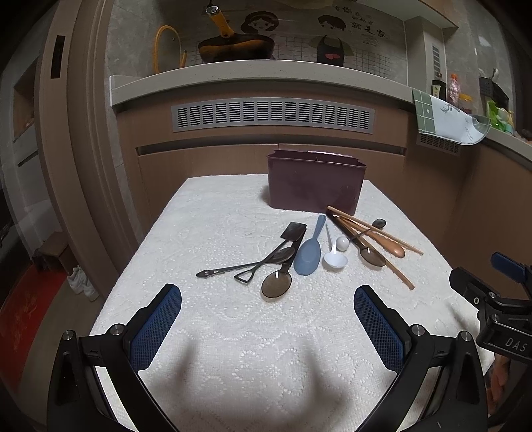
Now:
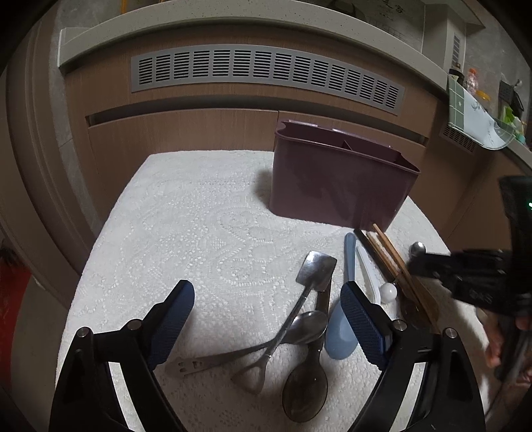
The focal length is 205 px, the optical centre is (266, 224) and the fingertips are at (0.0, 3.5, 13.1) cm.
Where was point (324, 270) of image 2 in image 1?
[298, 230]
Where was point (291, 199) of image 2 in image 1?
[282, 197]
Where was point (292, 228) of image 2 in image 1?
[282, 213]
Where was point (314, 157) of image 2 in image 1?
[294, 168]
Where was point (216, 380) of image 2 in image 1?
[225, 278]
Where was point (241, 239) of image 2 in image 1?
[249, 219]
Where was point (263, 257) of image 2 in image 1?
[262, 226]
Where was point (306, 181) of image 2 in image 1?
[289, 183]
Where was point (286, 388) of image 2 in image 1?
[264, 280]
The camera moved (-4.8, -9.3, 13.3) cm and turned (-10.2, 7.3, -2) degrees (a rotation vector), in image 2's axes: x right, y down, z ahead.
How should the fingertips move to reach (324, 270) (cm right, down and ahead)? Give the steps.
In image 1: (298, 230)
Lens distortion: small
Corrected for the turn = (298, 230) rotated by (10.2, -7.3, 2) degrees = (272, 194)
Disparity in y = 194 - 270 = -76 px
Pixels from centre = 194 - 224 = -30 px
Depth = (focal length * move down - pixels from centre * move ahead) / disparity = (205 * (-9.3) - (-30) * 13.3) / (-76) = (-1906.5 - (-399)) / (-76) = -1507.5 / (-76) = 19.8 cm
Right of the camera ~ 5.9 cm
Down from the camera ~ 4.6 cm
From the fingertips = (right, down, depth) - fingertips = (5.9, 4.6, 19.8) - (0.0, 3.5, 13.1) = (5.9, 1.1, 6.7) cm
Would the fingertips close on that exact spot? no
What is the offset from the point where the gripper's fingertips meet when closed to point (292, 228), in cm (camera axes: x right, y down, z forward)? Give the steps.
In image 1: (282, 213)
Lens distortion: small
Corrected for the turn = (282, 213) rotated by (10.2, -7.3, 2) degrees = (257, 176)
Disparity in y = 176 - 228 = -52 px
Pixels from centre = 176 - 224 = -48 px
Depth = (focal length * move down - pixels from centre * move ahead) / disparity = (205 * (-9.3) - (-48) * 13.3) / (-52) = (-1906.5 - (-638.4)) / (-52) = -1268.1 / (-52) = 24.4 cm
Right of the camera = (x - centre x) * depth / focal length = (292 - 266) * 24.4 / 205 = 3.1 cm
Down from the camera = (y - centre y) * depth / focal length = (228 - 224) * 24.4 / 205 = 0.5 cm
From the fingertips = (right, down, depth) - fingertips = (3.1, 0.5, 24.4) - (0.0, 3.5, 13.1) = (3.1, -3.0, 11.3) cm
Would the fingertips close on that exact spot? no
